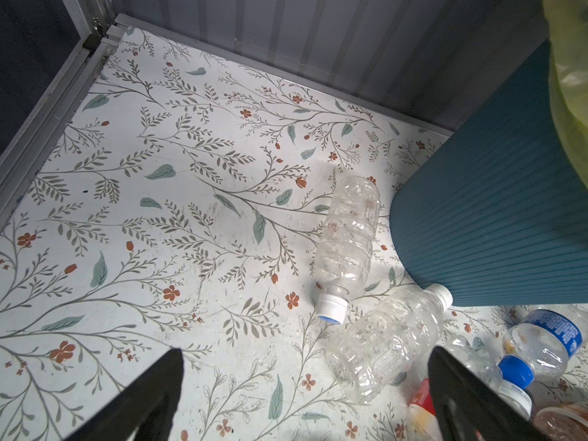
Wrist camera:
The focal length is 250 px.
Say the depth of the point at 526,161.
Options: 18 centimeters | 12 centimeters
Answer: 18 centimeters
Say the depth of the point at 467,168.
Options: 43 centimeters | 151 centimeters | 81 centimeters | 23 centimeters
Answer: 23 centimeters
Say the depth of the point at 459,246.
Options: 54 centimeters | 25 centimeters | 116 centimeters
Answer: 25 centimeters
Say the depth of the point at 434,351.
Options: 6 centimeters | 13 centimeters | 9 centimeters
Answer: 9 centimeters
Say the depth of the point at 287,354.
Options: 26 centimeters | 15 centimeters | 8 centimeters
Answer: 26 centimeters
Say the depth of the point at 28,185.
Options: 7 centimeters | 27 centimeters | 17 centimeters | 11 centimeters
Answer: 27 centimeters
